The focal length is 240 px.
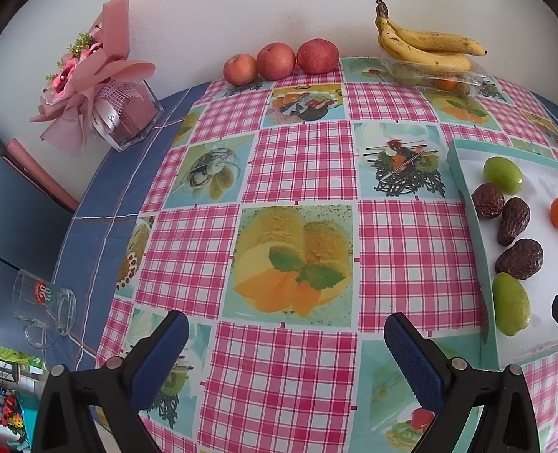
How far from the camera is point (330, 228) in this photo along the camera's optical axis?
0.22 m

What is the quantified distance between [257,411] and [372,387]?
9.4 cm

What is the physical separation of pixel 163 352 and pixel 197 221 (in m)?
0.20

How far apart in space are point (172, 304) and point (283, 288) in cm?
12.1

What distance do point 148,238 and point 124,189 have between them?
0.519 ft

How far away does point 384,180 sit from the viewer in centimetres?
22.6

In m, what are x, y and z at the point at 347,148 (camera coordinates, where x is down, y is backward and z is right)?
(-0.093, -0.259, 0.080)

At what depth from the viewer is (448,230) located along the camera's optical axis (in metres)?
0.18

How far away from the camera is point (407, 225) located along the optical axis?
7.70 inches

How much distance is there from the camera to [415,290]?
167mm

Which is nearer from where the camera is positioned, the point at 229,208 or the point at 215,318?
the point at 215,318

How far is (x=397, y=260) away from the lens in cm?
18.4

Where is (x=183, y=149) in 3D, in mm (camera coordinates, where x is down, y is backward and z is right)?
(-127, -347, -155)

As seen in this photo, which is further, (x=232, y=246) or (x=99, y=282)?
(x=99, y=282)

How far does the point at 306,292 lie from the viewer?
193 millimetres

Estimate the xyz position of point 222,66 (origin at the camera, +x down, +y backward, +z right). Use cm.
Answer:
(-37.9, -45.0, -13.4)

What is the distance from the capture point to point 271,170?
0.27m

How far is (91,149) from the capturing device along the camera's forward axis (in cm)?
46.3

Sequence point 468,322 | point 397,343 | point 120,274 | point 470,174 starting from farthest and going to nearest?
point 120,274
point 470,174
point 468,322
point 397,343

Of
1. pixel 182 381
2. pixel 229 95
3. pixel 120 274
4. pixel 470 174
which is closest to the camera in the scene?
pixel 182 381

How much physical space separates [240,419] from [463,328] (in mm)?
202

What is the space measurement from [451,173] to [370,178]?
0.325 feet
